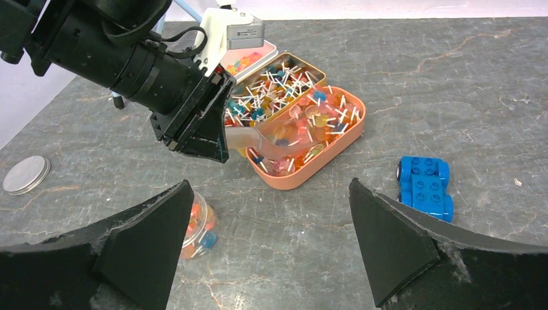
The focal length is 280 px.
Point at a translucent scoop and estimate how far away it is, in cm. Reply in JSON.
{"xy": [278, 138], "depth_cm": 39.9}
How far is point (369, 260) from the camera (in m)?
0.119
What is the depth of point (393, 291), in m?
0.095
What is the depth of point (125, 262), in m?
0.082
